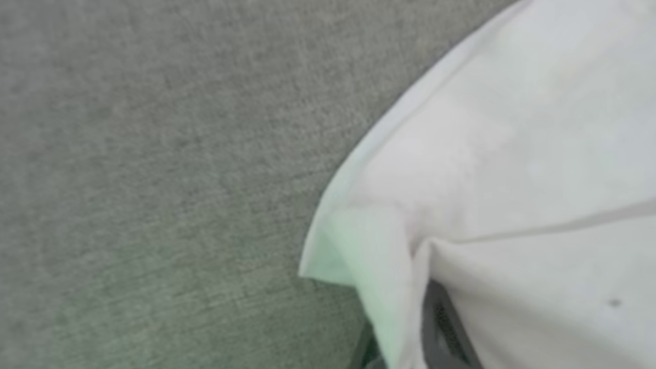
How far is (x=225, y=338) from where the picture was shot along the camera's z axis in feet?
0.30

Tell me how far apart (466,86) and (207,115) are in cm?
5.5

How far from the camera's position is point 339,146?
9.7 cm

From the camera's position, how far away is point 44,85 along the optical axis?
113mm

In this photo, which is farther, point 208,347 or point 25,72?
point 25,72

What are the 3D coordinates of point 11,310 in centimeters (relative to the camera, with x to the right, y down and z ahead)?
(-6.2, 2.5, 10.0)

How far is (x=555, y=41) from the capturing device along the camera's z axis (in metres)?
0.09

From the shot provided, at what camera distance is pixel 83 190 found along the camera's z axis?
0.342 ft

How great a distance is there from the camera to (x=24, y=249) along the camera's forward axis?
0.338ft

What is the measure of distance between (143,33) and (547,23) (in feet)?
0.29

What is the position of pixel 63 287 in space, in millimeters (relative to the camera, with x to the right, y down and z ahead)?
(-51, 21, 99)

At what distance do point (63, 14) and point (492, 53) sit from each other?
9.5 cm

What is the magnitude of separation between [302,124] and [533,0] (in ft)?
0.19

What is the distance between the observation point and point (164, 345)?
3.66 inches

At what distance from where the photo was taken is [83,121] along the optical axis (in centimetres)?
10.8

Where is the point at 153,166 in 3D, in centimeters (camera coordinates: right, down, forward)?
(-3.5, -0.3, 10.3)

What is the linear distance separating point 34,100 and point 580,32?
0.12 metres

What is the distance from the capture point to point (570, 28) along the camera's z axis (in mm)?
94

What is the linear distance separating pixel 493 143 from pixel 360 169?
0.092ft

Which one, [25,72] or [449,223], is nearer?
[449,223]
